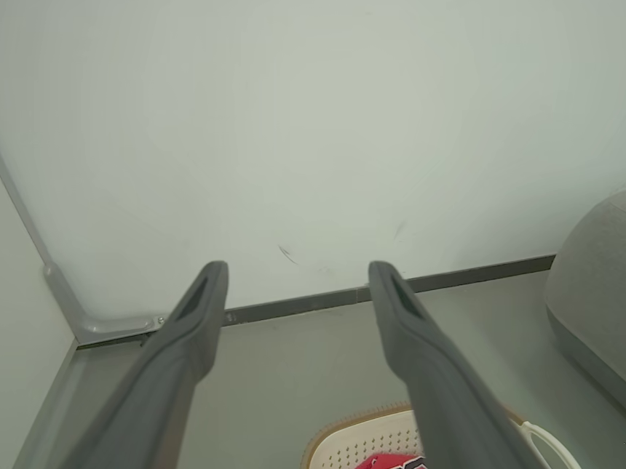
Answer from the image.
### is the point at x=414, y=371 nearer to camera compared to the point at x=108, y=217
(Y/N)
Y

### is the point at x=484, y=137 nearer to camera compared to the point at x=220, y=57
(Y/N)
N

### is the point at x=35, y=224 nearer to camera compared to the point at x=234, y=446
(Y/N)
N

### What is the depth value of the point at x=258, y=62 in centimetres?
Approximately 64.9 cm.

